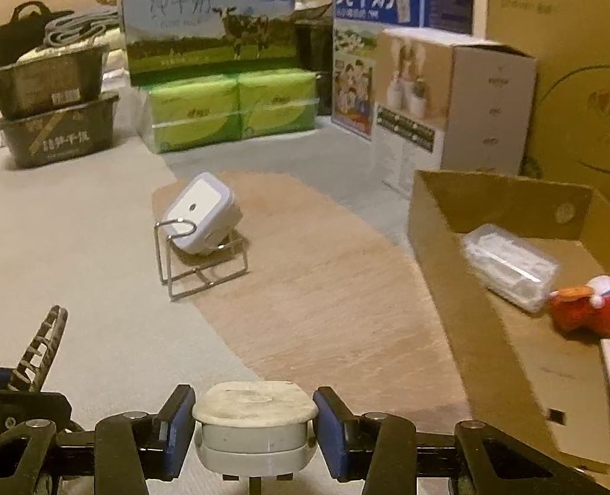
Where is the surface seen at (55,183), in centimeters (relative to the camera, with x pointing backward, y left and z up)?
(-51.8, 32.7, 9.3)

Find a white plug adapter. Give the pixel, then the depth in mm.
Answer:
(254, 423), 110 mm

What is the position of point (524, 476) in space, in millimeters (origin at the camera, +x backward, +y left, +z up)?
(-70, -45, -43)

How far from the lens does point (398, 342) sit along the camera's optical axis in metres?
0.288

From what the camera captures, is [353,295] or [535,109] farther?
[535,109]

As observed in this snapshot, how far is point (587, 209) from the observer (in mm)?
401

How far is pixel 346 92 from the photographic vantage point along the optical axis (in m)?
0.675

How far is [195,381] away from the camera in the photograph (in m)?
0.252

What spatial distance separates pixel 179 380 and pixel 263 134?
47.7 cm

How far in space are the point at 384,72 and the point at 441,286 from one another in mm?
274

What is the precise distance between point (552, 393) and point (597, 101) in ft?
0.994

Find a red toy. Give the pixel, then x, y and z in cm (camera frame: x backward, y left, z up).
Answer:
(593, 305), at (-26.9, -21.0, -3.5)

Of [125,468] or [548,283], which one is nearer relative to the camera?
[125,468]

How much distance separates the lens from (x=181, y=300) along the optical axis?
1.040 feet

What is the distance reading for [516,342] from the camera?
28.7 centimetres

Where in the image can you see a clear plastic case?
(510, 266)

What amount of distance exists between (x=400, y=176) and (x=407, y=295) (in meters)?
0.196

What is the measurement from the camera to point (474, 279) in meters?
0.245

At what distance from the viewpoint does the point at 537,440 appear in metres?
0.156

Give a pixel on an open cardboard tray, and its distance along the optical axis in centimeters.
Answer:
(439, 248), 31.3 centimeters

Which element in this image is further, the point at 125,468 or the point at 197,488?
the point at 197,488
